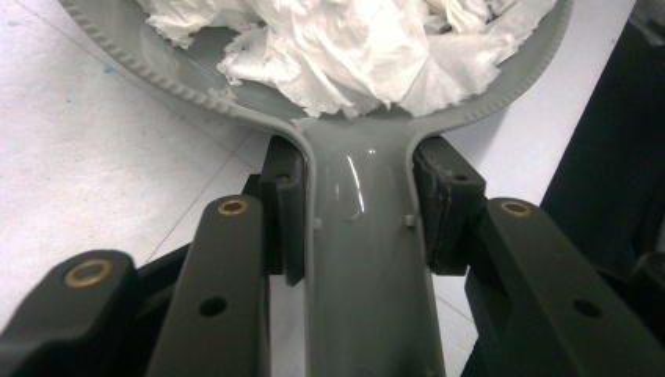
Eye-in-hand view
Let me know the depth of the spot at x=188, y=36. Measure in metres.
The distance between the lens and the spot at x=188, y=36 is 0.110 metres.
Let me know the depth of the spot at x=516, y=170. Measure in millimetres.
Looking through the camera, the spot at x=516, y=170 is about 137 millimetres away.
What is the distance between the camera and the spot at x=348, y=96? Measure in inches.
The z-distance from the camera to the spot at x=348, y=96 is 4.2 inches.
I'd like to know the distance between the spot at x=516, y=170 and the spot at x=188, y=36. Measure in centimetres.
The Euclidean distance from the spot at x=516, y=170 to the spot at x=188, y=36 measures 13.1 centimetres.
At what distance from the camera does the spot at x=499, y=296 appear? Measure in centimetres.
The range from the camera to the spot at x=499, y=296 is 6.7 centimetres.
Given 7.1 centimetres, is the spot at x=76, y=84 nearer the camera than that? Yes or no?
No
